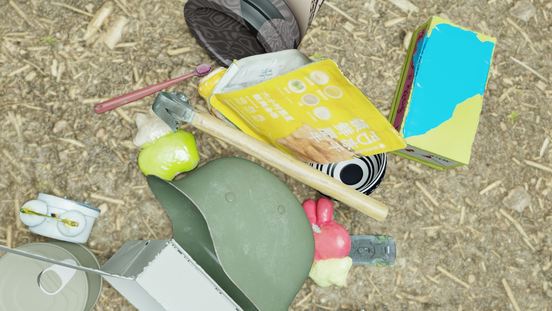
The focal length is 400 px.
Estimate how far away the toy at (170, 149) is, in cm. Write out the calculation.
Edges: (150, 108), (150, 174)
Real size ≈ 10.0 cm
Apparent size = 174 − 108 = 66 px
Distance from the camera = focal length × real size ÷ apparent size = 400 × 10.0 ÷ 66 = 60.6 cm
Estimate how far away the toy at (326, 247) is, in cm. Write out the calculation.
Edges: (323, 197), (331, 285)
Real size ≈ 13.3 cm
Apparent size = √((331 − 323)² + (285 − 197)²) = 88 px
Distance from the camera = focal length × real size ÷ apparent size = 400 × 13.3 ÷ 88 = 60.5 cm
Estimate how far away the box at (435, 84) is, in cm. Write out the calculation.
Edges: (459, 25), (419, 163)
Real size ≈ 23.3 cm
Apparent size = √((459 − 419)² + (163 − 25)²) = 144 px
Distance from the camera = focal length × real size ÷ apparent size = 400 × 23.3 ÷ 144 = 64.7 cm
